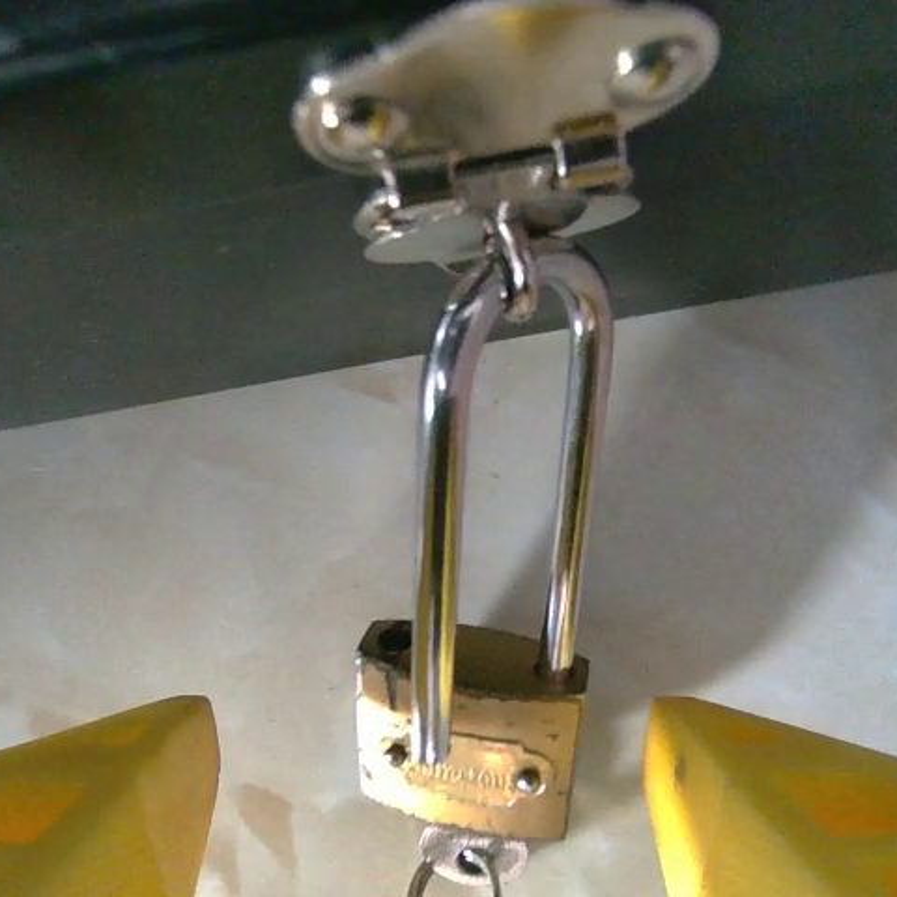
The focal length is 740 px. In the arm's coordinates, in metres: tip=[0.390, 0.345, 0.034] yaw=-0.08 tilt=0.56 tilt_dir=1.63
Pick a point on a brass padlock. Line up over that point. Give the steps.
Brass padlock: pixel (469, 711)
Spot straight below the gripper: (431, 734)
Error right in the image ≈ 0.005 m
Error up in the image ≈ 0.003 m
Image right, in the arm's axes = (cos(yaw), sin(yaw)) = (cos(-0.08), sin(-0.08)) = (0.997, -0.080)
Image up, in the arm's axes = (-sin(yaw), cos(yaw)) = (0.080, 0.997)
Move = error right × image right + error up × image up = 0.005 × (0.997, -0.080) + 0.003 × (0.080, 0.997) = (0.005, 0.003) m
Target = tip + move = (0.390, 0.345) + (0.005, 0.003) = (0.395, 0.348) m
Length of the move = √(0.005² + 0.003²) = 0.006 m
Lined up before the move (within 0.02 m)? 0.006 < 0.02, so yes
